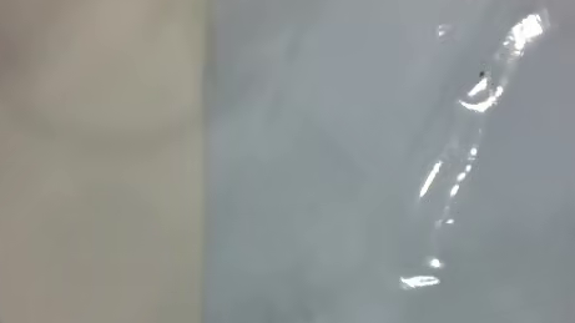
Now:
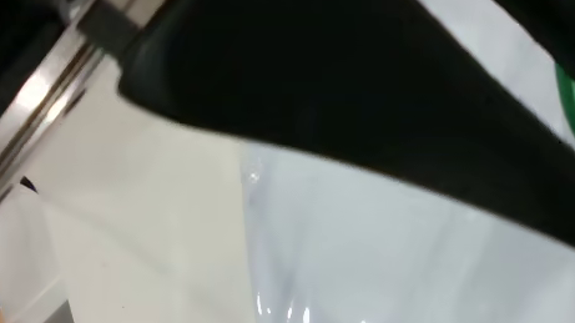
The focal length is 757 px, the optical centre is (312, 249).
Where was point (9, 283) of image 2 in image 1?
out of view
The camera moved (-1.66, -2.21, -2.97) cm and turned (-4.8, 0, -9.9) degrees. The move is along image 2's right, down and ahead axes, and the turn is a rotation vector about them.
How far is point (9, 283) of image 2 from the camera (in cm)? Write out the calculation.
Same point in image 1: out of view, so can't triangulate
Depth by eye ~ 104.5 cm
